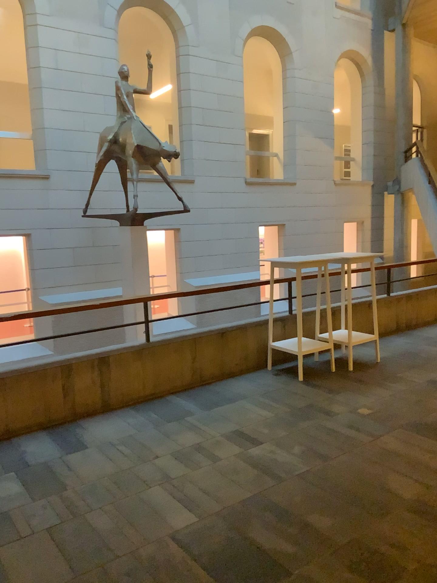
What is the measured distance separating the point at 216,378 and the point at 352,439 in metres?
1.78

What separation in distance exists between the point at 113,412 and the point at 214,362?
1.15 metres

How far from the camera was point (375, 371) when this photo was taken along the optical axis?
4.83 m

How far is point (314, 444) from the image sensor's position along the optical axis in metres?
3.36

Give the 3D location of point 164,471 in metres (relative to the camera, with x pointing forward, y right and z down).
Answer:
(3.05, -0.34, 1.18)

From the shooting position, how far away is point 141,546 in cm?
236

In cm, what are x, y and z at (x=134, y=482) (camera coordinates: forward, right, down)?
(293, -50, 120)

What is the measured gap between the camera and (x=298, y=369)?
4691 mm

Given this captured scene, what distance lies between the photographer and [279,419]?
12.5 feet

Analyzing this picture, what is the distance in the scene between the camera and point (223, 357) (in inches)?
194

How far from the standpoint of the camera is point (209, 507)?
265 centimetres

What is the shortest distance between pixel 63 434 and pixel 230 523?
169 centimetres

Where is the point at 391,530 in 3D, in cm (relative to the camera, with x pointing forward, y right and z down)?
(239, 86, 121)

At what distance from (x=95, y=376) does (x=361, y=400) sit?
2272 mm

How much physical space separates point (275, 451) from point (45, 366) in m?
1.92

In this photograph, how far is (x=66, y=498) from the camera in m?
2.78

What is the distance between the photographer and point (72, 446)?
3.44m

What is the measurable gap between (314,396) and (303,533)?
1.94 meters
